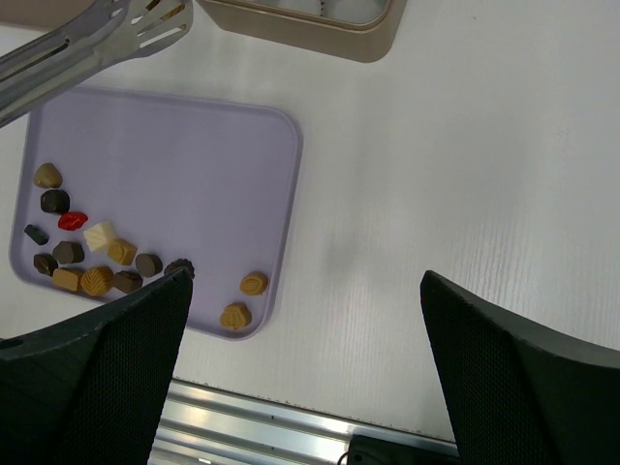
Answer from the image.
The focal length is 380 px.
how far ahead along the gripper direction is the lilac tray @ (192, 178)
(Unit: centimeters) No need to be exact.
20 cm
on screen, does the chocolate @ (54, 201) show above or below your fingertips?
above
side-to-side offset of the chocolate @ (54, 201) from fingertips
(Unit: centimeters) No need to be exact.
27 cm to the left
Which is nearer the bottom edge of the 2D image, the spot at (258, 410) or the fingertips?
the spot at (258, 410)
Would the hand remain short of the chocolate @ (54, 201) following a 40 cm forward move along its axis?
nope
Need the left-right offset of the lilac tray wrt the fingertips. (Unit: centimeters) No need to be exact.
12 cm to the left
